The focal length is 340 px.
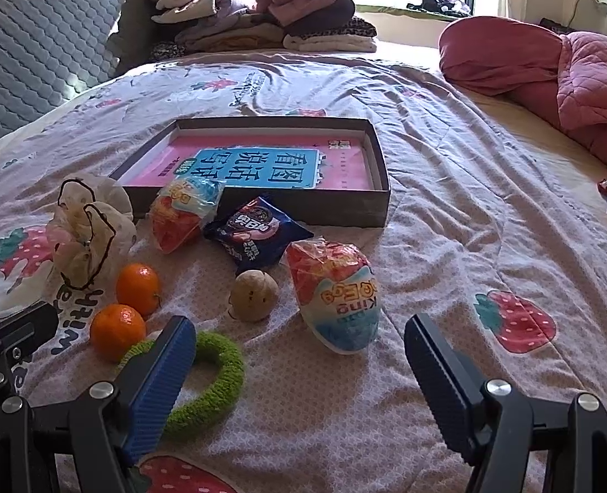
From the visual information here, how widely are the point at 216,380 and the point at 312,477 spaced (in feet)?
0.246

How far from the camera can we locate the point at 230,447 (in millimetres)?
157

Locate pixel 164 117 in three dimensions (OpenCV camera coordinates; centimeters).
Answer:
(-26.5, -24.3, 57.7)

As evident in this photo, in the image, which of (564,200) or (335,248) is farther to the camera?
(564,200)

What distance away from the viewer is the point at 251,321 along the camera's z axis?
23.0cm

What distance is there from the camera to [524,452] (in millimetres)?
50

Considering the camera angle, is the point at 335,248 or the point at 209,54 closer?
the point at 335,248

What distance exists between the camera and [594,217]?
323mm

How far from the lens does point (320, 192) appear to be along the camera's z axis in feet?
0.984

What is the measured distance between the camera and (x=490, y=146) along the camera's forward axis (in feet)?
1.523

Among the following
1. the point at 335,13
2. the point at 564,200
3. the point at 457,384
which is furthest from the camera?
the point at 335,13

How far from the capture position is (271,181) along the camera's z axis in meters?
0.375

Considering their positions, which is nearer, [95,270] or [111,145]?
[95,270]

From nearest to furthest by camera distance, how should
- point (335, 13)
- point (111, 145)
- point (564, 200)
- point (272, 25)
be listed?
point (564, 200)
point (111, 145)
point (335, 13)
point (272, 25)

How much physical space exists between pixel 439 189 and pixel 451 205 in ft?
0.112

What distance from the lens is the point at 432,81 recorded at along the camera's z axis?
729 mm

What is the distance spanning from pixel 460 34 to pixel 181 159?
2.855ft

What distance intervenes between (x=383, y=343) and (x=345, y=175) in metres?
0.228

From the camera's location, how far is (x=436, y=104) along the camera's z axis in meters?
0.642

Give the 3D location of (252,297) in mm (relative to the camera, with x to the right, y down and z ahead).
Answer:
(-34, 34, 223)

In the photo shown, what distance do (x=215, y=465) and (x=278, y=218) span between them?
188mm

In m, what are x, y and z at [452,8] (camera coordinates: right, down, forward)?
(1.400, -2.206, 2.371)

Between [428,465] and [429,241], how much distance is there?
199mm
